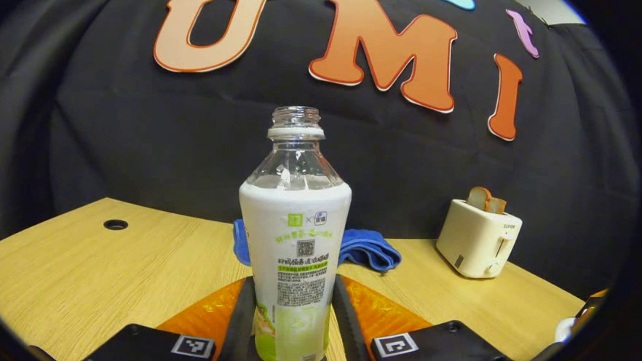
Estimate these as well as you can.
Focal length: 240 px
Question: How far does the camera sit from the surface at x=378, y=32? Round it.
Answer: 0.43 m

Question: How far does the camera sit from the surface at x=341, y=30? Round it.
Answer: 0.42 m

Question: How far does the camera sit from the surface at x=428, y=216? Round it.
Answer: 0.58 m

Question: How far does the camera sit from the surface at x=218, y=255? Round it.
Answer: 0.36 m

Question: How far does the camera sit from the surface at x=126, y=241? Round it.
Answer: 0.30 m

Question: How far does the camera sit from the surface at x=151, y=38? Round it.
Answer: 0.37 m

